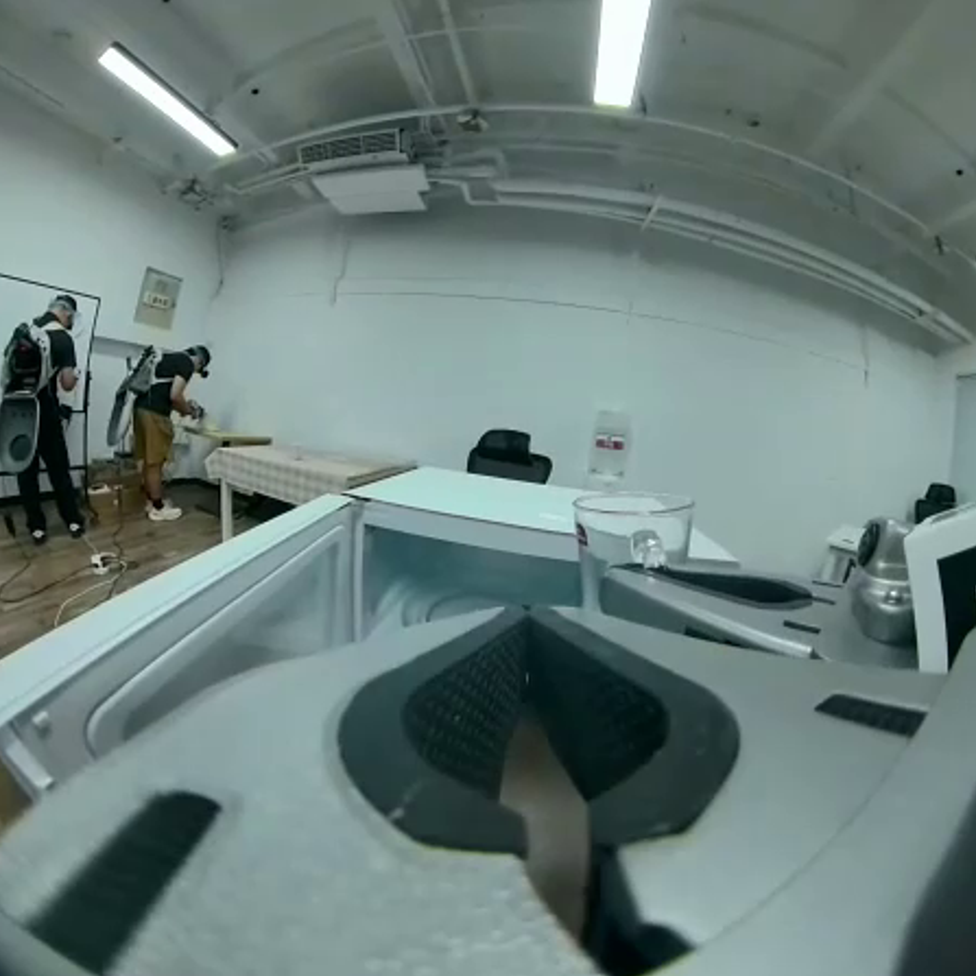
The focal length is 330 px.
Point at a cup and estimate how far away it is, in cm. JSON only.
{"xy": [645, 529], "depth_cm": 17.1}
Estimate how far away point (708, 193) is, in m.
2.122
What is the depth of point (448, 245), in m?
2.596
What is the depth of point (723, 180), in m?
2.099
